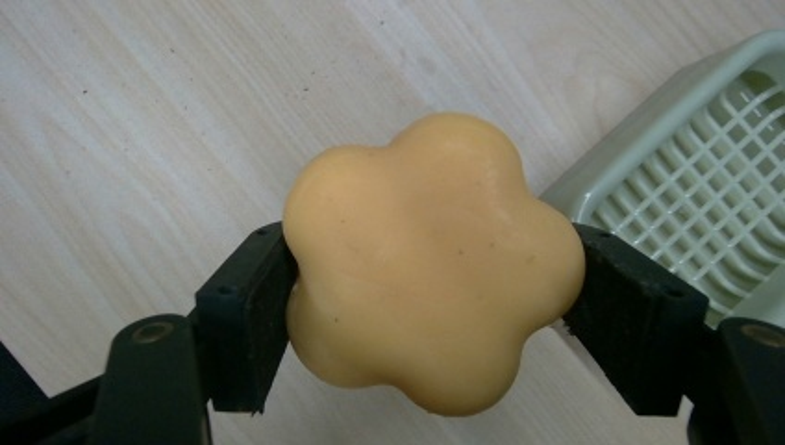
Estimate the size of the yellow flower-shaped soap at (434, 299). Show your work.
Physical span ≈ 5.6 cm
Opposite edges: (428, 118), (439, 412)
Span in the image = √((439 - 428)² + (412 - 118)²) = 294 px
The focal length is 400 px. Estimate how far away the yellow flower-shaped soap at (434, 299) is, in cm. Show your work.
Depth = focal length × physical span / span in the image = 400 × 5.6 / 294 = 7.6 cm
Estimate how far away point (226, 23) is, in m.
0.16
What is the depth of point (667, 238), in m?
0.16
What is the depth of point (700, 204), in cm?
16.0
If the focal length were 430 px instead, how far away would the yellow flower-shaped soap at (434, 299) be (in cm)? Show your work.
Depth = focal length × physical span / span in the image = 430 × 5.6 / 294 = 8.2 cm
